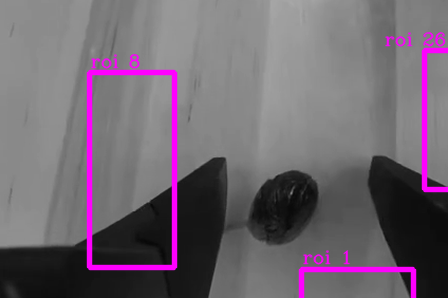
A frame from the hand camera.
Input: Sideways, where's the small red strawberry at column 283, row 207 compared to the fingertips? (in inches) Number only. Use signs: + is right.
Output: -0.3
